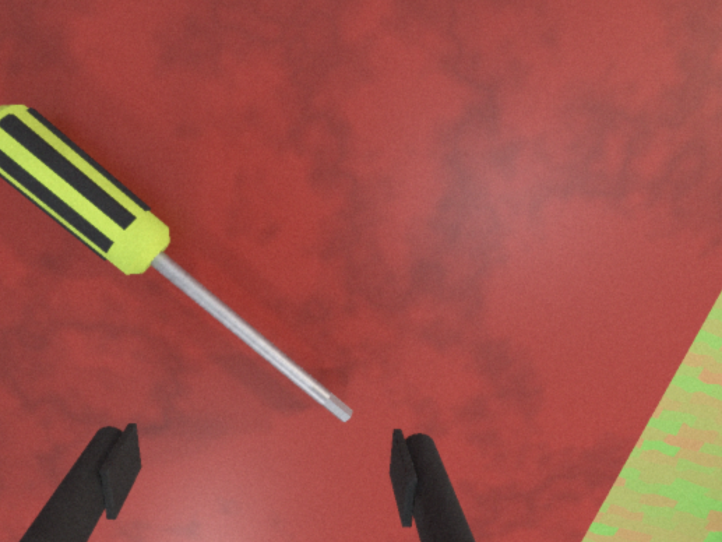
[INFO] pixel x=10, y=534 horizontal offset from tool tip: 10 cm left
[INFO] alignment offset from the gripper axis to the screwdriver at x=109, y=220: 4 cm left, then 6 cm up
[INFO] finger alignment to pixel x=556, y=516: 11 cm right, then 6 cm down
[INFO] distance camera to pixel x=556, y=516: 17 cm
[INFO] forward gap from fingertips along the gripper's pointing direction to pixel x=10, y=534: 3 cm
